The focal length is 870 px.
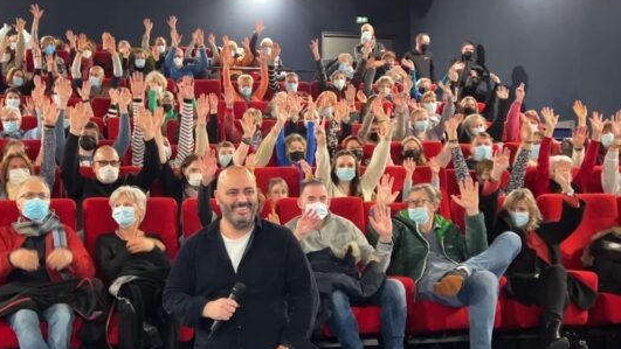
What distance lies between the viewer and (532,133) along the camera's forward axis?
610 centimetres

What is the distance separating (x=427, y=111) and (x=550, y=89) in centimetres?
358

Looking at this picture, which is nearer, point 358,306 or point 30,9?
point 358,306

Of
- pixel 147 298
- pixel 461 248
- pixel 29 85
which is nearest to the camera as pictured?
pixel 147 298

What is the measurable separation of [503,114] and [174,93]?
10.9 ft

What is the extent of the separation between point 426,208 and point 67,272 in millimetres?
1608

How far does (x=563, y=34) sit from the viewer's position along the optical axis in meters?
10.1

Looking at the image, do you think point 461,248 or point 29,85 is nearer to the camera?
point 461,248

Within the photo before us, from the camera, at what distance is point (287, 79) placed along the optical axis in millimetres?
8291

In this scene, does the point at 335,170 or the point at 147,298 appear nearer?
the point at 147,298

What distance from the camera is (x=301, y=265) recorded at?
2.77 metres

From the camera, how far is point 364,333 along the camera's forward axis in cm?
377

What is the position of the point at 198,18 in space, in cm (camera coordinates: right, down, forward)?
(-158, -220, 1227)

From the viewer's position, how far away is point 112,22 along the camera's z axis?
11874 mm

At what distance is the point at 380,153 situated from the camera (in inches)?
186

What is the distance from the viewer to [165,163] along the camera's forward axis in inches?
180

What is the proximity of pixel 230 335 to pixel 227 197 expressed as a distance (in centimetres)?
45

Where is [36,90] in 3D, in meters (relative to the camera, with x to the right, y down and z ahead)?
(-1.71, -0.53, 5.34)

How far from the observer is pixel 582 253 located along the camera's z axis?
173 inches

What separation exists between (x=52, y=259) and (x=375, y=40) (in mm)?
9960

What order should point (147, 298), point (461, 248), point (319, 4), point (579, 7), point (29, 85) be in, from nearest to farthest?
1. point (147, 298)
2. point (461, 248)
3. point (29, 85)
4. point (579, 7)
5. point (319, 4)

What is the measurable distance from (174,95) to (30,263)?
441 cm

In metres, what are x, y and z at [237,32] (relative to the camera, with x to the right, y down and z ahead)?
(-1.04, -2.02, 12.46)
